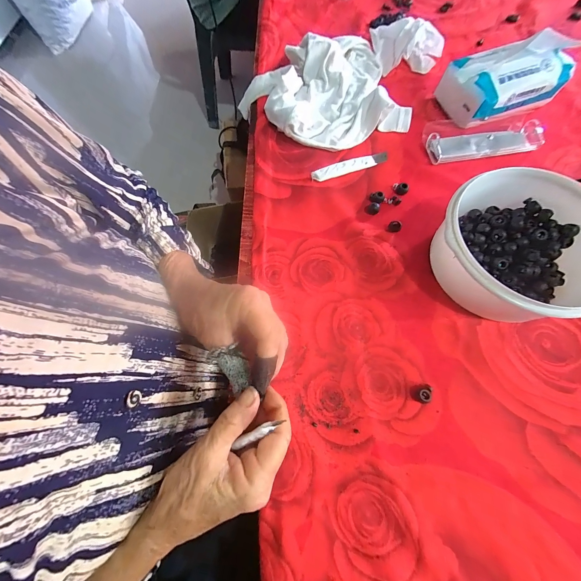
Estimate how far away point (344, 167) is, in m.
0.374
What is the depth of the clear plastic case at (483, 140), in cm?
38.7
